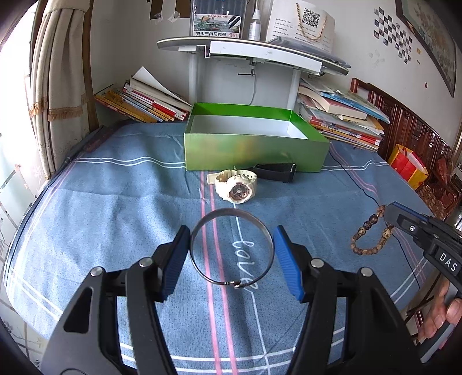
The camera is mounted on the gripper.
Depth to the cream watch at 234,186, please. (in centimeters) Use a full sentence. From where the picture was taken, the cream watch at 234,186 is about 24.1 cm away.
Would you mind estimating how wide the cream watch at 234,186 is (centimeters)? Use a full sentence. The cream watch at 234,186 is roughly 5.8 cm across.
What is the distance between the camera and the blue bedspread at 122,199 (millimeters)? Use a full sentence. Measured from the camera, the blue bedspread at 122,199 is 239 mm away.
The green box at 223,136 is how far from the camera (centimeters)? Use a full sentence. Measured from the camera, the green box at 223,136 is 27.1 cm away.
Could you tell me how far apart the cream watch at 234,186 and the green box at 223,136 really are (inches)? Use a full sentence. The cream watch at 234,186 and the green box at 223,136 sit about 3.4 in from each other.
